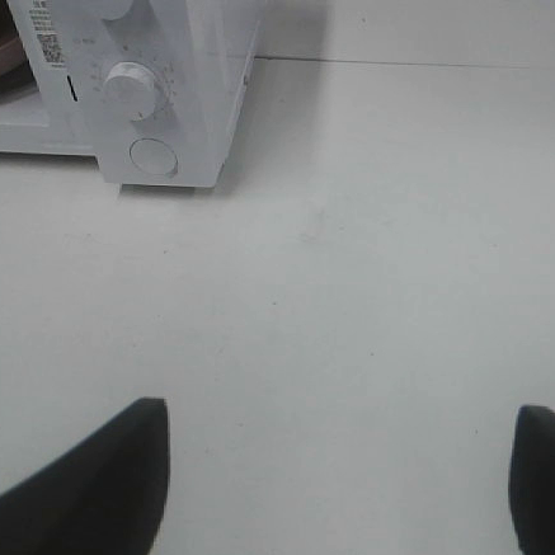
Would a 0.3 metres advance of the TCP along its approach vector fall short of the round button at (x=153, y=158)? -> yes
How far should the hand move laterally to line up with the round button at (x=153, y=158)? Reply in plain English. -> 0.145 metres to the left to line up with the round button at (x=153, y=158).
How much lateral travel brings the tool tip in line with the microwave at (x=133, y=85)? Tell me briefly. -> Roughly 0.139 metres to the left.
